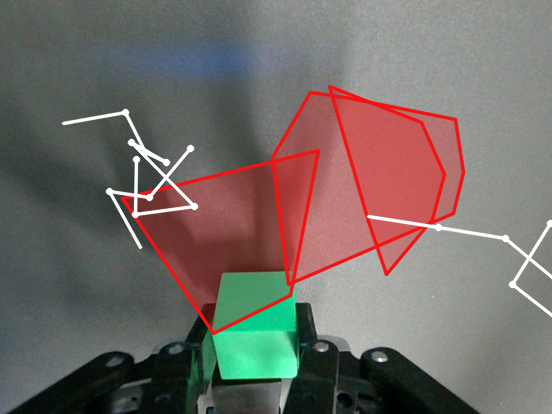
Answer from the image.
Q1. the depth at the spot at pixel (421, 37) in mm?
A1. 117

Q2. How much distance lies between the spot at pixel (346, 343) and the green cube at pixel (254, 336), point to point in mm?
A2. 41

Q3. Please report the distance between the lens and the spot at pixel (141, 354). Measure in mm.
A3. 198

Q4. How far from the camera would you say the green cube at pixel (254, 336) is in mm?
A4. 131

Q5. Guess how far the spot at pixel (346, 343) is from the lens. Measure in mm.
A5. 144

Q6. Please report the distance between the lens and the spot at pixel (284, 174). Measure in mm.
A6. 142

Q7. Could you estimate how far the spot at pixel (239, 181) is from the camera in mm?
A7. 142

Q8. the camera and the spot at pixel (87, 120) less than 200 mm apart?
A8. Yes.

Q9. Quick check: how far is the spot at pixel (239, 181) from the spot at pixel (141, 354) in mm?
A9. 131

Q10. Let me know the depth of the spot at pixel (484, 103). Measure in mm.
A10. 133

